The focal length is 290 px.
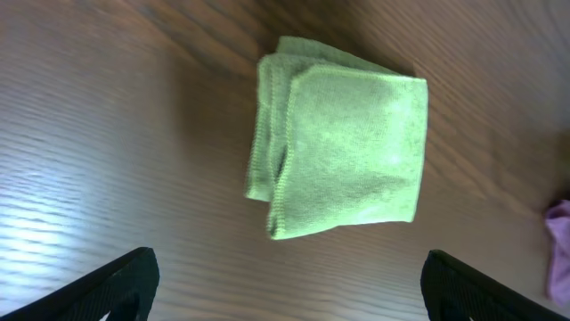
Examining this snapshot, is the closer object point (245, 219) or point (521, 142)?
point (245, 219)

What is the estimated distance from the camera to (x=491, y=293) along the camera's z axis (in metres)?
0.065

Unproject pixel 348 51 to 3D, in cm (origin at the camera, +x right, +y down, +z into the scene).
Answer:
(5.1, -9.1, 24.0)

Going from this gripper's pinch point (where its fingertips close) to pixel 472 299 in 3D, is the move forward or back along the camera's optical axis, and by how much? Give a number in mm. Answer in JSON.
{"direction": "back", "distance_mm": 25}

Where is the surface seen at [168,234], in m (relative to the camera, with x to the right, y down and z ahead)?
(-0.085, 0.053, 0.207)

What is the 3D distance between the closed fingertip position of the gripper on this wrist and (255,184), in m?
0.119

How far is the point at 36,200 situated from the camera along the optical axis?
171 millimetres

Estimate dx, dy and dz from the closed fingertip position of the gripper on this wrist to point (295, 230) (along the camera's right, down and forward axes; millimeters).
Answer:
(6, 15, 106)

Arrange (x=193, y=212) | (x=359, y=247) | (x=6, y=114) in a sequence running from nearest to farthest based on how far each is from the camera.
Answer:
1. (x=6, y=114)
2. (x=193, y=212)
3. (x=359, y=247)

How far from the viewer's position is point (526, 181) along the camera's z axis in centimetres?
39.2

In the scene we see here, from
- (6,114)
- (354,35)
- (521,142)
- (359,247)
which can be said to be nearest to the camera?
(6,114)

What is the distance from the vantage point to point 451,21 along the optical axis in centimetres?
28.1

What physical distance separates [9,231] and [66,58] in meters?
0.107

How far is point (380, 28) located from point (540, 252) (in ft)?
1.487

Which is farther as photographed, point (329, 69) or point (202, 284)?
point (202, 284)

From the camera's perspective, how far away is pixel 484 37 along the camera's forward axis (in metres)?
0.304

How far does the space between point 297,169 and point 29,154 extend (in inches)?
6.37

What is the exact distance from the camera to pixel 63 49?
16.3 cm

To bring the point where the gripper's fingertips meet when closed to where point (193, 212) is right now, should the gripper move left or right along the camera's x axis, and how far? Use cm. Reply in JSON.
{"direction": "left", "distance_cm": 6.8}

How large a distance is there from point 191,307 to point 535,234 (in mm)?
495

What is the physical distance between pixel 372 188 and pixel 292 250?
0.089 m

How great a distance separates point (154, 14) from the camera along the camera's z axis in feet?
0.586

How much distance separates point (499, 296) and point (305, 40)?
0.197 metres

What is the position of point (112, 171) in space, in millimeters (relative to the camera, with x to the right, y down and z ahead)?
(-113, 7, 185)

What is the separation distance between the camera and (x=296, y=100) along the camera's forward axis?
0.189 metres

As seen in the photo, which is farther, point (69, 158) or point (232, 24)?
point (232, 24)

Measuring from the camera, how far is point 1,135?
15.9 cm
